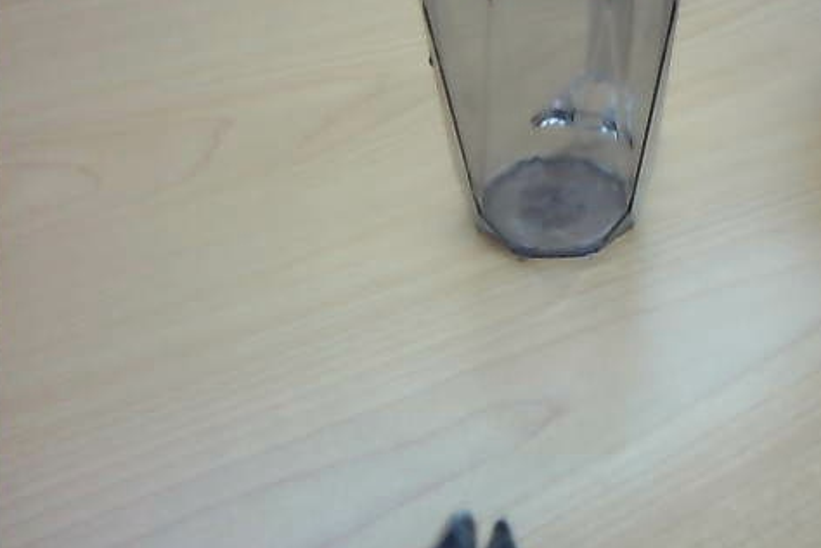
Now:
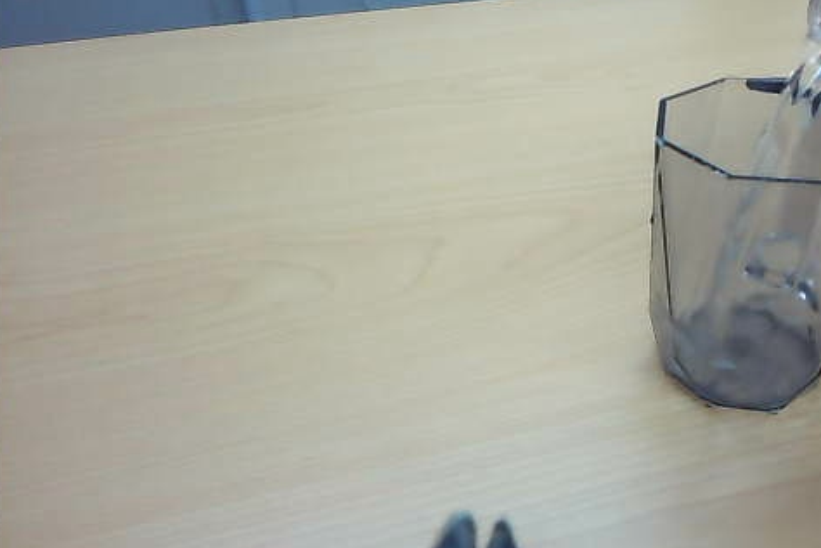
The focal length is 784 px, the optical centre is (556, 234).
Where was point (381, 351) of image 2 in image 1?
[160, 245]
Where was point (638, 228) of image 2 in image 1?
hidden
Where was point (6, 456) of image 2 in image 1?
out of view
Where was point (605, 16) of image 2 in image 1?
out of view
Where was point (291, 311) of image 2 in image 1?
[52, 214]
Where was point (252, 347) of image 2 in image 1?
[5, 259]
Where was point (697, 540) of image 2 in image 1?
[509, 393]
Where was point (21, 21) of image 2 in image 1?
out of view
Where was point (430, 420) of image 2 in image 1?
[218, 313]
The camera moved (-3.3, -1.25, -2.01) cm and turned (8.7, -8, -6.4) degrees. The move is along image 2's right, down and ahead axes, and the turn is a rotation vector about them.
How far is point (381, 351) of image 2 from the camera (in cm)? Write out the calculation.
In image 1: (160, 245)
Lens distortion: small
Without the rotation = (160, 245) rotated by (-8.7, 8, 6.4) degrees = (281, 325)
Disparity in x = 281 − 381 = -100 px
Pixels from centre = 281 − 556 = -275 px
Depth = (focal length × move right − pixels from centre × move ahead) / disparity = (784 × (-3.3) − (-275) × (-2.01)) / (-100) = (-2587.2 − 552.75) / (-100) = -3139.95 / (-100) = 31.4 cm
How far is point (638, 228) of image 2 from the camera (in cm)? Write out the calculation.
In image 1: hidden, so can't triangulate
Depth ≈ 39.4 cm
